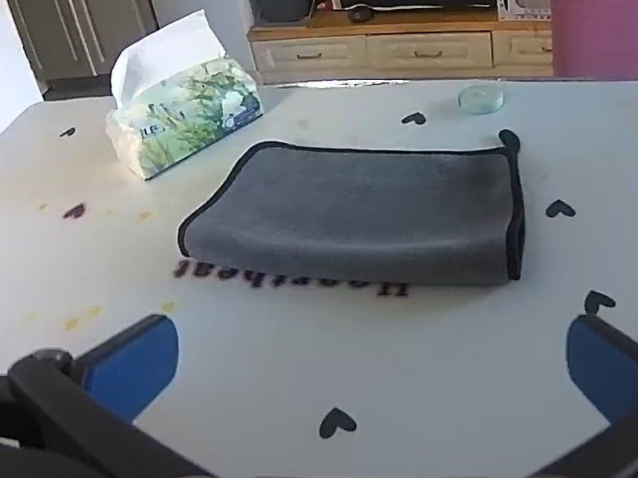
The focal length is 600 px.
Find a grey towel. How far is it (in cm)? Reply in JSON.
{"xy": [411, 217], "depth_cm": 52.9}
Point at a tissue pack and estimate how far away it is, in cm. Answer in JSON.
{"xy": [164, 119], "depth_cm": 65.2}
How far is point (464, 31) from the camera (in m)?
2.195
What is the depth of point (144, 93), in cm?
65.8
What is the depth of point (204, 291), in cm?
50.2
